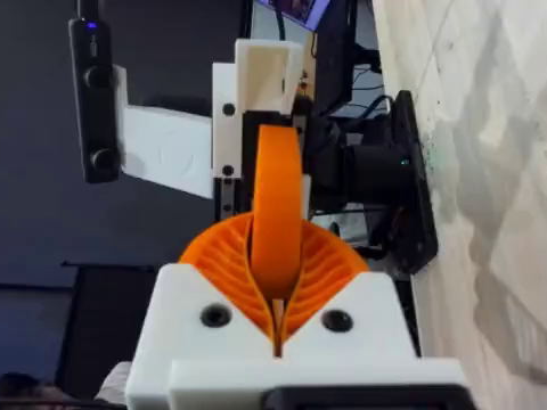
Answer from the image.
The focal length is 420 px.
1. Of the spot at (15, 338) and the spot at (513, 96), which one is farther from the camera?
the spot at (15, 338)
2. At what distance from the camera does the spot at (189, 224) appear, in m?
approx. 1.94m
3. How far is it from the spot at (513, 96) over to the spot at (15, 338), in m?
approx. 1.95m
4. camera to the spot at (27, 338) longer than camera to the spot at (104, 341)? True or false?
true
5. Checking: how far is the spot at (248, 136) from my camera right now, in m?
approx. 0.26m
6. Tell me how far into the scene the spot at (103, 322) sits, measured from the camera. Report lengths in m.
approx. 1.48m
